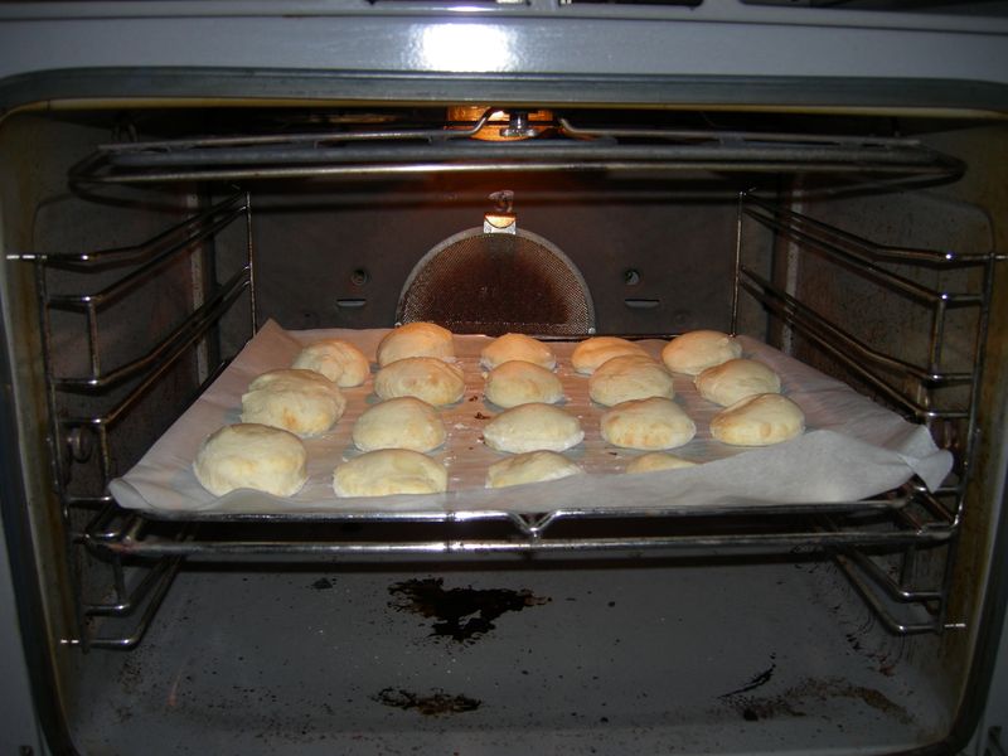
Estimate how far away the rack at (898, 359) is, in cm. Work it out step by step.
Endpoints: (931, 214), (901, 637)
True span: about 30.5 cm
Span in the image = sqrt((931 - 901)^2 + (637 - 214)^2) = 424 px
Focal length: about 1050 px
Depth = focal length * true span / span in the image = 1050 * 30.5 / 424 = 75.5 cm
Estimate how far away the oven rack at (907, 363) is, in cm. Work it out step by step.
Endpoints: (941, 214), (890, 634)
True span: about 30.4 cm
Span in the image = sqrt((941 - 890)^2 + (634 - 214)^2) = 423 px
Depth = focal length * true span / span in the image = 1050 * 30.4 / 423 = 75.5 cm
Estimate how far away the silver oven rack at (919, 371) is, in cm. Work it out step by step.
Endpoints: (939, 213), (891, 635)
True span: about 30.5 cm
Span in the image = sqrt((939 - 891)^2 + (635 - 213)^2) = 425 px
Depth = focal length * true span / span in the image = 1050 * 30.5 / 425 = 75.4 cm
